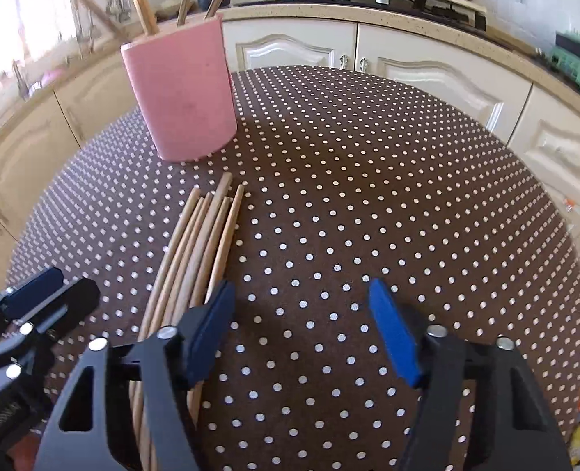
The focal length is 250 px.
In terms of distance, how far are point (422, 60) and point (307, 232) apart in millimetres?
507

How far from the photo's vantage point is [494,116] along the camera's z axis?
1.227 ft

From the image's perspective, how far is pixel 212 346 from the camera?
0.09 meters

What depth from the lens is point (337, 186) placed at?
169 mm

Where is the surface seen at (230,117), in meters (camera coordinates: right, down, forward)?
(-0.053, -0.101, 0.198)

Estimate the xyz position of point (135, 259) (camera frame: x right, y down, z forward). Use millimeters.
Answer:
(-102, 17, 145)

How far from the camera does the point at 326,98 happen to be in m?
0.25

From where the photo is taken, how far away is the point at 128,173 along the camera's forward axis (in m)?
0.20

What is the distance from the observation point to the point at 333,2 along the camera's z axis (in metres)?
0.41

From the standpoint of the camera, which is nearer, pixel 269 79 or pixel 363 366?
pixel 363 366

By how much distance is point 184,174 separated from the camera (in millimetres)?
186

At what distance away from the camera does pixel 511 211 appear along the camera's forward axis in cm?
14.6

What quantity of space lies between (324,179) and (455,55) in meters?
0.47

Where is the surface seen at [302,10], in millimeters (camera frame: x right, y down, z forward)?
(20, -510, 406)

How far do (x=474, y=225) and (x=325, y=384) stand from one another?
0.14 meters

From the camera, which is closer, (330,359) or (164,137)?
(330,359)

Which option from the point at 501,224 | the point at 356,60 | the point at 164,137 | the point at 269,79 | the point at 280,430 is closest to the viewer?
the point at 280,430

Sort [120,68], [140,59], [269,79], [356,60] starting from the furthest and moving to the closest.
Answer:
[120,68], [356,60], [269,79], [140,59]

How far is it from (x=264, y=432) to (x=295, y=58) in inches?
27.43

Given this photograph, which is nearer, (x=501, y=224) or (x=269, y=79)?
(x=501, y=224)

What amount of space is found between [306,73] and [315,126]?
0.15 m

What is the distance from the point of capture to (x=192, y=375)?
0.07m

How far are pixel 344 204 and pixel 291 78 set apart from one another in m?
0.23
